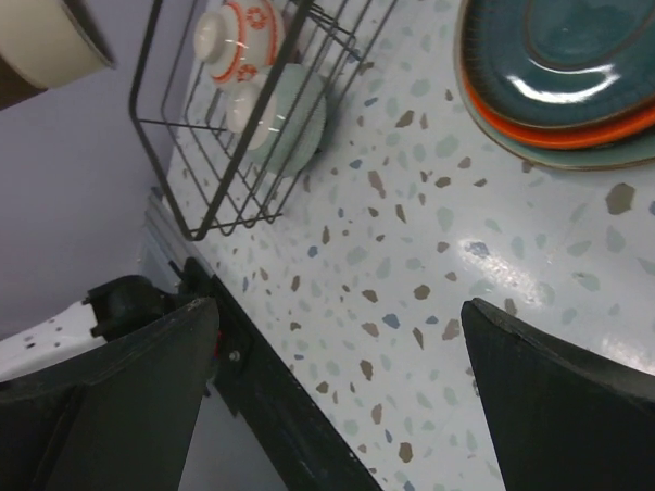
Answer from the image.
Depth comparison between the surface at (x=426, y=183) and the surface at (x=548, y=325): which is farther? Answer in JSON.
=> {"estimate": "surface at (x=426, y=183)"}
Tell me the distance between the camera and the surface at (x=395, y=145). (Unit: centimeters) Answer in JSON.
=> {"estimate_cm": 37.1}
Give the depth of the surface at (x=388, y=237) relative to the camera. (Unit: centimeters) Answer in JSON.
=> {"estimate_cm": 37.7}
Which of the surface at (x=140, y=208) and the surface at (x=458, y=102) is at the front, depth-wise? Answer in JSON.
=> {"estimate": "surface at (x=458, y=102)"}
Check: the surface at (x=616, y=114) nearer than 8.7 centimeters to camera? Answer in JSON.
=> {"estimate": false}
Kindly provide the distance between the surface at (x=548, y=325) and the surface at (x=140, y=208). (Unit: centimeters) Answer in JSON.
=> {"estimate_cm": 69.2}
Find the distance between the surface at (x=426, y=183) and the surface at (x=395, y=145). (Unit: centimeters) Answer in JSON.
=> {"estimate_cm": 4.8}
